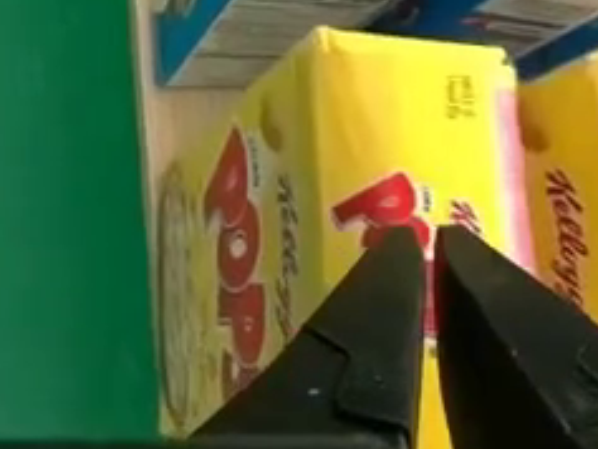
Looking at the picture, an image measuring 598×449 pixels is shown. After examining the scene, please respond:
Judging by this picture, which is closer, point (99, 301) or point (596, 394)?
point (596, 394)

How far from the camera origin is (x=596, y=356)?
0.070m

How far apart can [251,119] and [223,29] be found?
0.038 m

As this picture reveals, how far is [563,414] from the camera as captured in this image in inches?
2.47

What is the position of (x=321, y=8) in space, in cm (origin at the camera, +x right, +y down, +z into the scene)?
(0.5, -4.9, 18.4)

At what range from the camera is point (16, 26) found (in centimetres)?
37.8

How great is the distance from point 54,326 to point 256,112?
0.774 ft

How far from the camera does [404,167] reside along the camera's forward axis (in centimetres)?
13.7

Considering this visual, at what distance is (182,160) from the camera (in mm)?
217

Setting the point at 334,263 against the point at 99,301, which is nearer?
the point at 334,263

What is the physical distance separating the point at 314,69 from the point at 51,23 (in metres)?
0.280

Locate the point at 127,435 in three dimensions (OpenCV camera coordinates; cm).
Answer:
(-7.3, 9.0, 37.5)

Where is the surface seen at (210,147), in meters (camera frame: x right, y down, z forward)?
(-0.020, -0.018, 0.192)

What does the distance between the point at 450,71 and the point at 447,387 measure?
2.55 inches

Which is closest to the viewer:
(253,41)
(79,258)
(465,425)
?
(465,425)

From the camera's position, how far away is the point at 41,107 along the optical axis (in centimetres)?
37.8

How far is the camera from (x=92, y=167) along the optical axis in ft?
1.255

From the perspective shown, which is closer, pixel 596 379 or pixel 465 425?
pixel 596 379

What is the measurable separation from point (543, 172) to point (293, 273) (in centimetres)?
5.8

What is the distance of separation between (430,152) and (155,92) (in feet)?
0.421

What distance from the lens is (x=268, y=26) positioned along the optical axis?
194 mm

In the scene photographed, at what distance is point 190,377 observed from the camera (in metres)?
0.211

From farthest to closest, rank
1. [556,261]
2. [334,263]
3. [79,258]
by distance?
[79,258] > [556,261] > [334,263]
